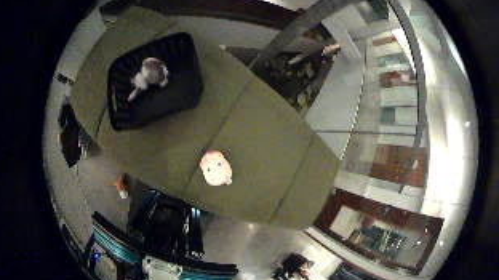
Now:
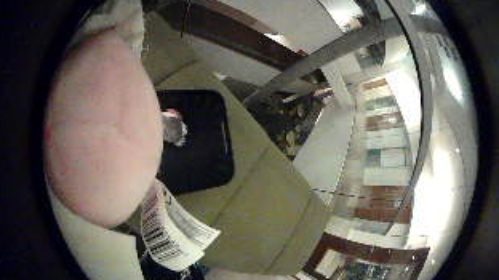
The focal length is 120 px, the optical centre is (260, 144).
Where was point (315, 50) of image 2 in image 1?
[312, 4]
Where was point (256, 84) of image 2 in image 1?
[258, 47]
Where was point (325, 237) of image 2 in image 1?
[339, 193]
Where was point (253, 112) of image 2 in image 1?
[258, 77]
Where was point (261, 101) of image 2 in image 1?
[266, 64]
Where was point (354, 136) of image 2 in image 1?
[365, 93]
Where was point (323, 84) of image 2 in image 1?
[329, 40]
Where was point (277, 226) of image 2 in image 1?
[275, 166]
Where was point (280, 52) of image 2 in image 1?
[278, 13]
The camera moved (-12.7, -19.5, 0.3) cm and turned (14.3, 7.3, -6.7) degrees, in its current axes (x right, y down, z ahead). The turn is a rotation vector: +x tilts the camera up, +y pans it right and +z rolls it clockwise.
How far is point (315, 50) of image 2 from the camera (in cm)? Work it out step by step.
In image 1: (312, 4)
Lens distortion: too large to triangulate
Estimated depth ≈ 331.0 cm
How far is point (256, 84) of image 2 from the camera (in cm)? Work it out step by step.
In image 1: (258, 47)
Lens distortion: too large to triangulate
Estimated depth ≈ 532.0 cm
